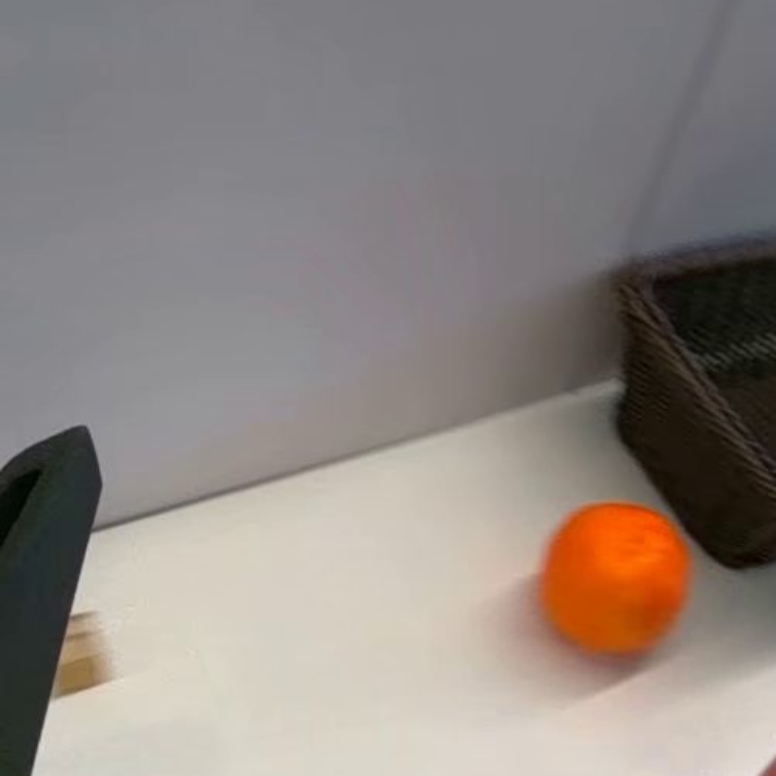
<question>Sliding the orange at (614,572) straight sideways out of the frame, which way is the longer trip, left or right?</question>
<answer>Left.</answer>
<question>Would the orange at (614,572) be cut away before the middle if you cropped the photo bit by bit from its left side?</question>
<answer>No.</answer>
